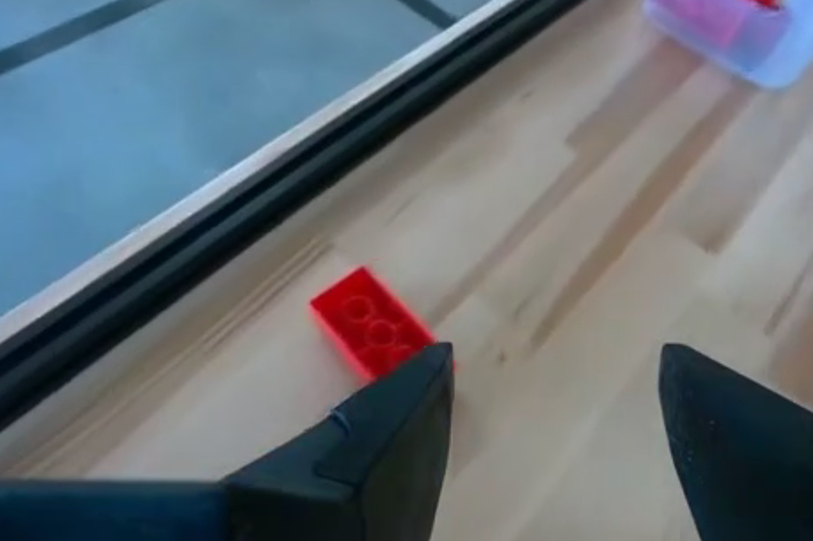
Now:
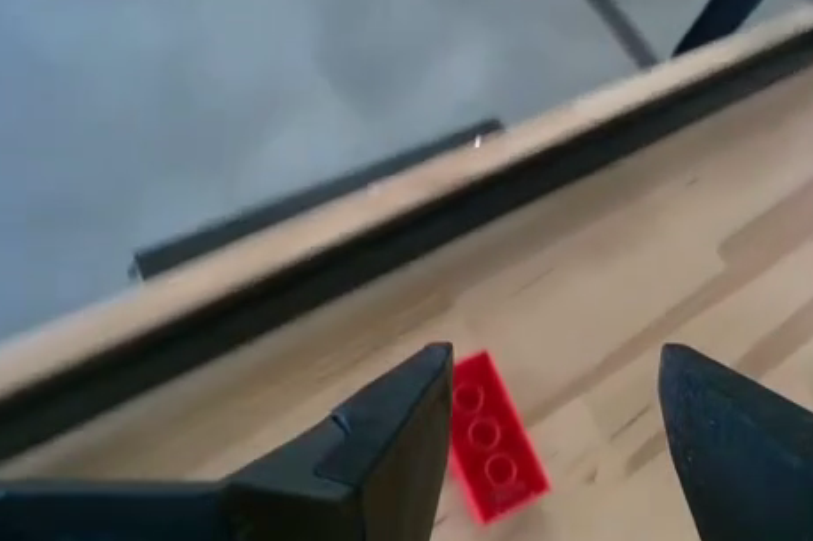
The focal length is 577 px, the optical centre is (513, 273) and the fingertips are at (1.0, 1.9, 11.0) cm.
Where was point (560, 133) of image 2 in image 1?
[389, 81]
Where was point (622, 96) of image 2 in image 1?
[443, 39]
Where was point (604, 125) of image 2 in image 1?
[432, 66]
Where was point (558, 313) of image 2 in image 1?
[432, 229]
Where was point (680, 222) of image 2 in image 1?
[525, 130]
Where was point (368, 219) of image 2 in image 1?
[216, 199]
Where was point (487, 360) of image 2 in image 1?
[368, 275]
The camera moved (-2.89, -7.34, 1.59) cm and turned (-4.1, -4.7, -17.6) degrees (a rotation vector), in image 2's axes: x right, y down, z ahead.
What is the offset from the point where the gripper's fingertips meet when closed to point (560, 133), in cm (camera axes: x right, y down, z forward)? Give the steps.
In image 1: (389, 81)
Lens distortion: small
Without the rotation = (389, 81) rotated by (4.1, 4.7, 17.6) degrees = (505, 15)
Parallax in y = 15 - 133 = -118 px
Pixels from centre = 15 - 273 = -258 px
Depth = (focal length · move down - pixels from centre · move ahead) / parallax = (577 · (-7.34) - (-258) · 1.59) / (-118) = (-4235.18 - (-410.22)) / (-118) = -3824.96 / (-118) = 32.4 cm
Right of the camera = (x - centre x) · depth / focal length = (560 - 513) · 32.4 / 577 = 2.6 cm
Down from the camera = (y - centre y) · depth / focal length = (133 - 273) · 32.4 / 577 = -7.9 cm
Offset = (right, down, depth) - fingertips = (2.6, -7.9, 32.4) - (1.0, 1.9, 11.0) = (1.6, -9.8, 21.4) cm
Between the fingers? no
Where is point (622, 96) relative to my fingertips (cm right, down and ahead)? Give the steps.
In image 1: (443, 39)
Lens distortion: small
Without the rotation = (443, 39) rotated by (4.1, 4.7, 17.6) degrees = (571, -13)
Parallax in y = -13 - 96 = -109 px
Pixels from centre = -13 - 273 = -286 px
Depth = (focal length · move down - pixels from centre · move ahead) / parallax = (577 · (-7.34) - (-286) · 1.59) / (-109) = (-4235.18 - (-454.74)) / (-109) = -3780.44 / (-109) = 34.7 cm
Right of the camera = (x - centre x) · depth / focal length = (622 - 513) · 34.7 / 577 = 6.6 cm
Down from the camera = (y - centre y) · depth / focal length = (96 - 273) · 34.7 / 577 = -10.6 cm
Offset = (right, down, depth) - fingertips = (6.6, -10.6, 34.7) - (1.0, 1.9, 11.0) = (5.6, -12.5, 23.7) cm
Between the fingers? no
